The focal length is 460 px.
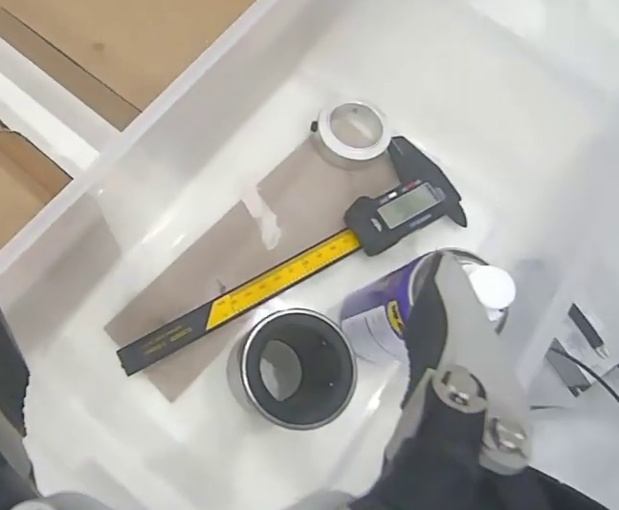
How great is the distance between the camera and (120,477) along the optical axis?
23.5 cm

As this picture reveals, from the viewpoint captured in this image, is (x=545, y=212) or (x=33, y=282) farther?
(x=545, y=212)

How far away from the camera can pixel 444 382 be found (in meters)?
0.095

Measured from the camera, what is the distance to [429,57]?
282mm

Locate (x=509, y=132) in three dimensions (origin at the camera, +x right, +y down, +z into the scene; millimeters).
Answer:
(118, -74, 302)

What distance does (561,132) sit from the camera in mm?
284

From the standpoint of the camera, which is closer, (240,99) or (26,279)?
(26,279)

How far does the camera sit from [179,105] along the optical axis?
8.15 inches

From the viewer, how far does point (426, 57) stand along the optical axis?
0.284 meters

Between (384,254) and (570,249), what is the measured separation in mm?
101

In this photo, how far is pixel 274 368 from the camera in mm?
269

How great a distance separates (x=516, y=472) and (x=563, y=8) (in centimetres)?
43.8

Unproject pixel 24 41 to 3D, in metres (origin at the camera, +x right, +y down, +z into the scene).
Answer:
(-0.180, -0.138, 0.253)

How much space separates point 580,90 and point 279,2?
0.520ft

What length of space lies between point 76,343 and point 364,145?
224 millimetres

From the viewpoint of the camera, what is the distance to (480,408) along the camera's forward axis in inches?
3.59

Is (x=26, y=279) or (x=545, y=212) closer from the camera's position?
(x=26, y=279)

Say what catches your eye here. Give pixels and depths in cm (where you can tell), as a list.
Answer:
- caliper (294, 270): 28.1 cm
- brown cardboard sheet (190, 270): 27.4 cm
- metal ring (355, 133)
- black sleeve (298, 369): 27.1 cm
- spray can (374, 315): 23.4 cm
